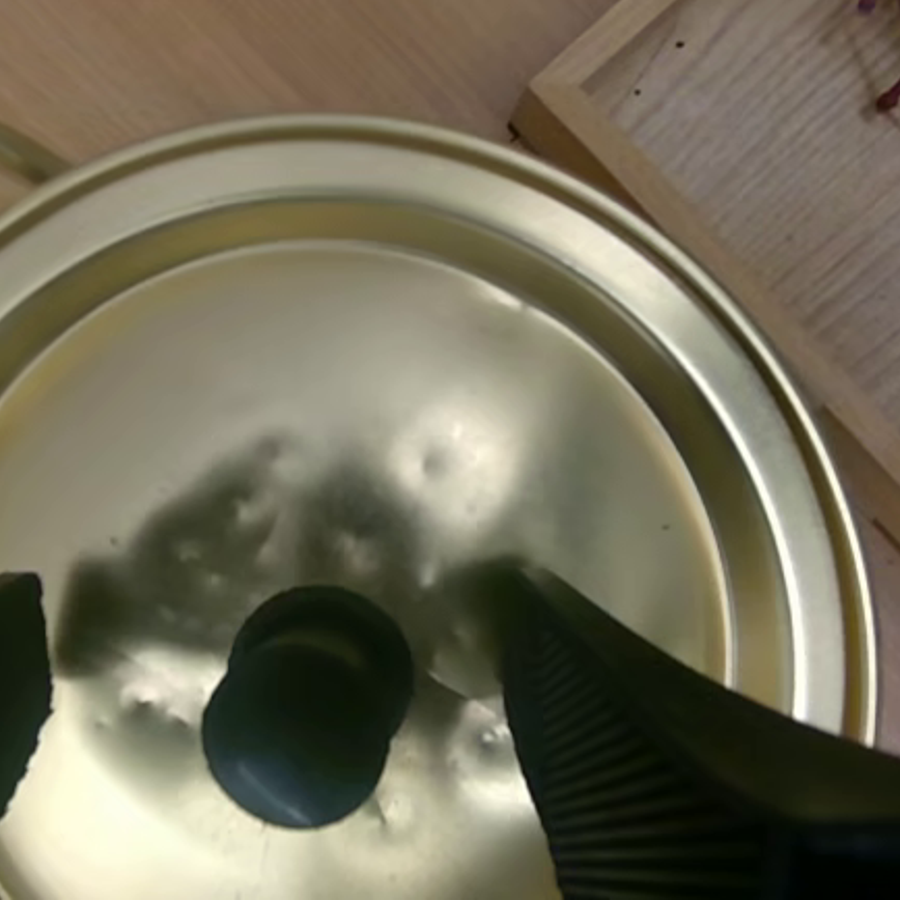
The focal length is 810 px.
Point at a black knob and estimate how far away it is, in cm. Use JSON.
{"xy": [305, 710], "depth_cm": 9.8}
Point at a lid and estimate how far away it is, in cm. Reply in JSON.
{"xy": [366, 405], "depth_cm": 12.9}
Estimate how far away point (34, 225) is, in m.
0.125
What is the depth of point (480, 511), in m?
0.126
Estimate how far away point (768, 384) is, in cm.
12.4
